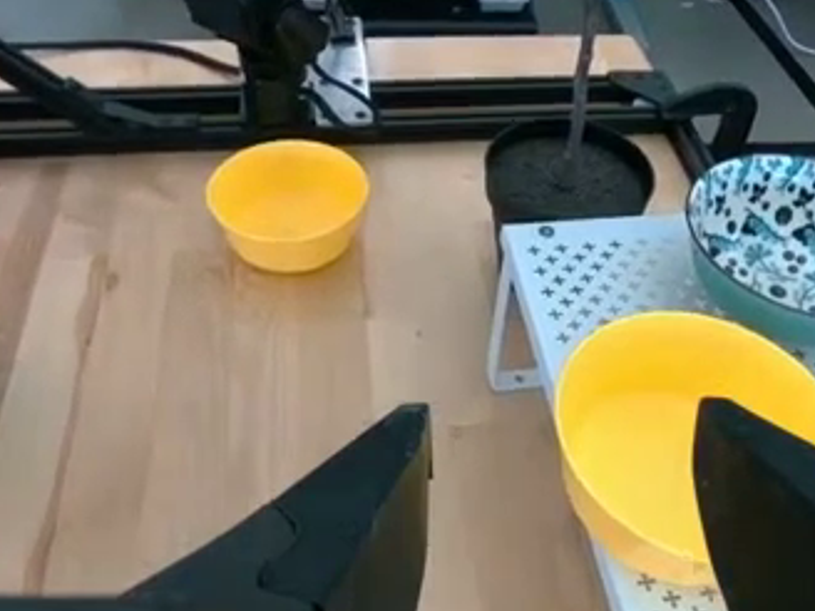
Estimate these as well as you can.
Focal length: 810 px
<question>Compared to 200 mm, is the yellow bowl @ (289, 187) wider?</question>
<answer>No.</answer>
